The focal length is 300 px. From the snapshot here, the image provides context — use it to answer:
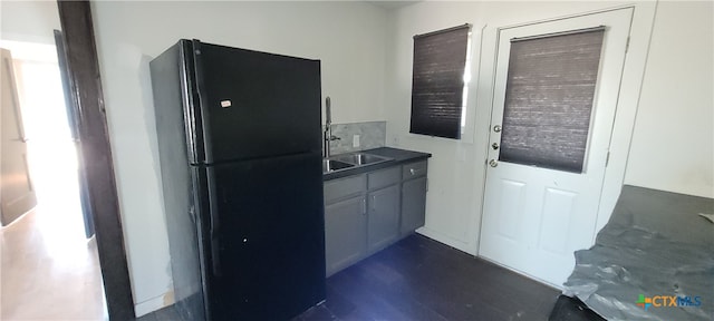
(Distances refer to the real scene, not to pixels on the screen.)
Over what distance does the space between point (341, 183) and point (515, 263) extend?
1.64 m

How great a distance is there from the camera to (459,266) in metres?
2.60

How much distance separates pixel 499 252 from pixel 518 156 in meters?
0.87

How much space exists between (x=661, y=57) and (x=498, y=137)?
103cm

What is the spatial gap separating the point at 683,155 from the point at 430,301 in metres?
1.76

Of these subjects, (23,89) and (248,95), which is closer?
(248,95)

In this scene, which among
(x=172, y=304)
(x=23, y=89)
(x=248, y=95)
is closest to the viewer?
(x=248, y=95)

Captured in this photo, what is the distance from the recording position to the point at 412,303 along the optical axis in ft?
6.99

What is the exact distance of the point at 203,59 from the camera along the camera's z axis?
4.34ft

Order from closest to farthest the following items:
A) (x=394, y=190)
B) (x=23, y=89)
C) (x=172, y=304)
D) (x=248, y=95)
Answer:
(x=248, y=95), (x=172, y=304), (x=394, y=190), (x=23, y=89)

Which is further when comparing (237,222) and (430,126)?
(430,126)

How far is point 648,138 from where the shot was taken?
1.83m

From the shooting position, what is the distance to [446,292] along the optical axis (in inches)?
88.7

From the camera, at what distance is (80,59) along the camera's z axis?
5.20ft

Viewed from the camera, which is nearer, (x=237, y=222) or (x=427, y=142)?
(x=237, y=222)

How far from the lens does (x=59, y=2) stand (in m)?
1.52

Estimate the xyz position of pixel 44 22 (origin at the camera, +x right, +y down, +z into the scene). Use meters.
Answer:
(-2.82, -1.24, 2.71)

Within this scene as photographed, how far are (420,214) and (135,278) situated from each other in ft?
7.74

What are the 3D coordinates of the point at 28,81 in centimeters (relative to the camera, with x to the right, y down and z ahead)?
(-454, -109, 415)

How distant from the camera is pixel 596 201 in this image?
6.79ft

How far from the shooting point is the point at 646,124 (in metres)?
1.83

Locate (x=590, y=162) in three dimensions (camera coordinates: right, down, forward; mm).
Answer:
(1600, 11, 2055)

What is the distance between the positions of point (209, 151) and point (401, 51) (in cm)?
226
